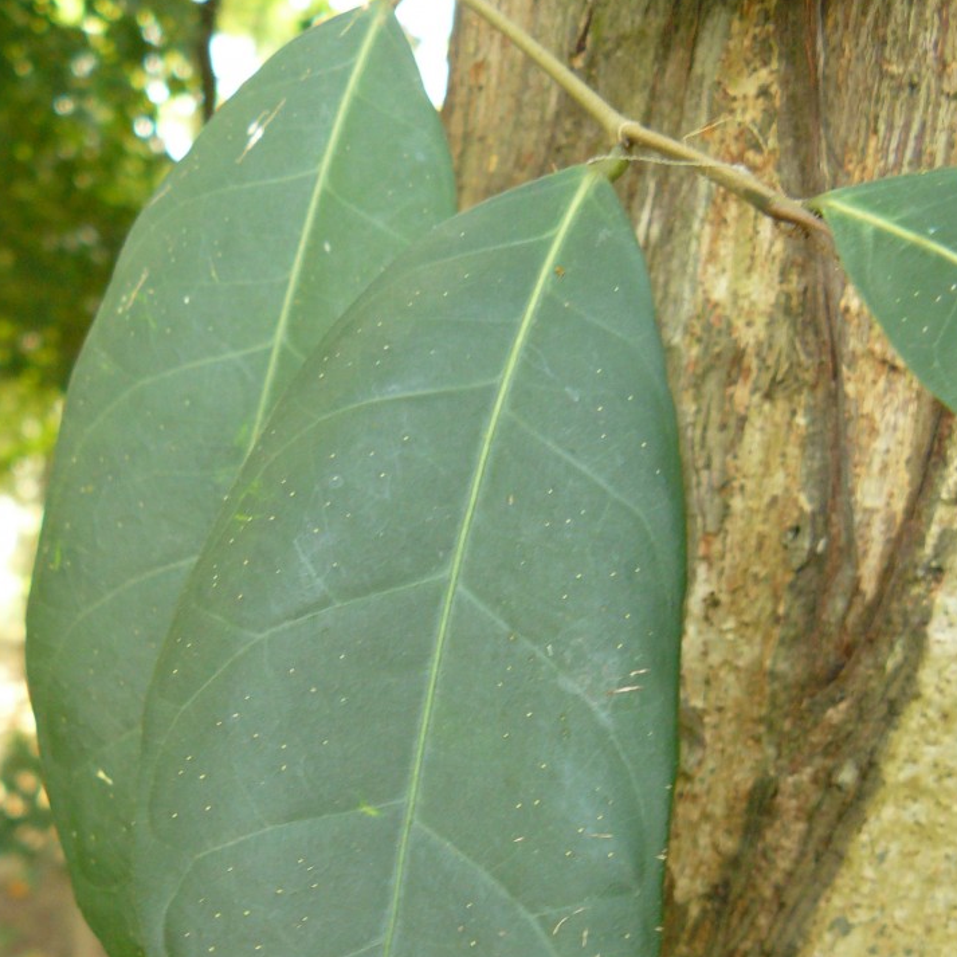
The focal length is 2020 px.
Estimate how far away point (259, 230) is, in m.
0.267
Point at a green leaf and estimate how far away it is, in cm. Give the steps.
Location: (206, 392)
Opposite edges: (77, 891), (359, 14)
Span in pixels = √((359 − 77)² + (891 − 14)²) = 921 px
Real span ≈ 12.1 cm
Depth = focal length × real span / span in pixels = 2020 × 12.1 / 921 = 26.5 cm
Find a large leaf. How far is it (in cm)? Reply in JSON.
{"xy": [418, 816], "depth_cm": 24.3}
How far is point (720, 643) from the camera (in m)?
0.271
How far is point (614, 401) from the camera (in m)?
0.248
